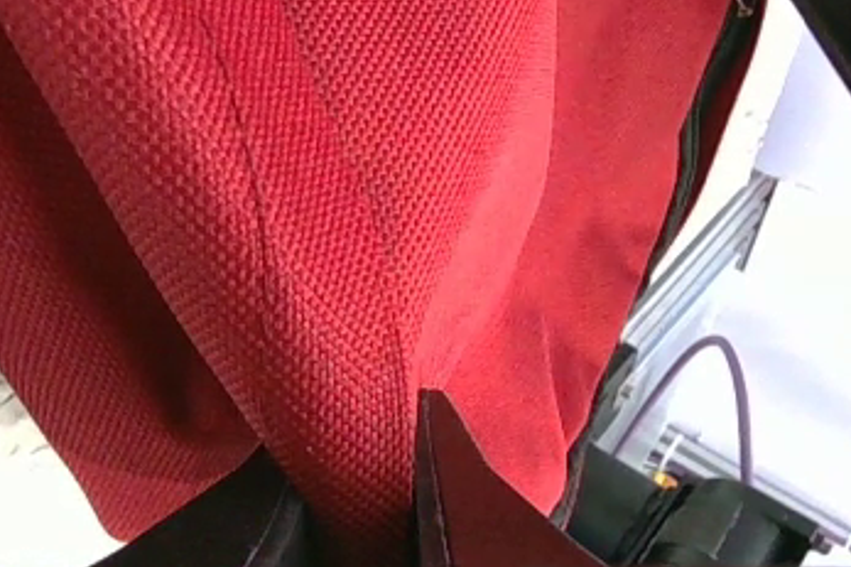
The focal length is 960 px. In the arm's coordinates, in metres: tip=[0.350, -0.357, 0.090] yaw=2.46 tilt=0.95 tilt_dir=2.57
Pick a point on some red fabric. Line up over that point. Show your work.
Red fabric: at (339, 497)
Spot straight below the gripper: (81, 233)
Error right in the image ≈ -0.027 m (measured parallel to the ground, though from here the point appears right of the landing spot)
Error up in the image ≈ 0.023 m (measured parallel to the ground, though from here the point appears below the landing spot)
Image right, in the arm's axes = (cos(yaw), sin(yaw)) = (cos(2.46), sin(2.46)) = (-0.777, 0.630)
Image up, in the arm's axes = (-sin(yaw), cos(yaw)) = (-0.630, -0.777)
Move = error right * image right + error up * image up = -0.027 * (-0.777, 0.630) + 0.023 * (-0.630, -0.777) = (0.006, -0.035) m
Goal = tip + move = (0.350, -0.357) + (0.006, -0.035) = (0.356, -0.392) m
Distance to move = sqrt(0.006^2 + (-0.035)^2) = 0.036 m
Lined up before the move (within 0.02 m)? 0.036 >= 0.02, so no
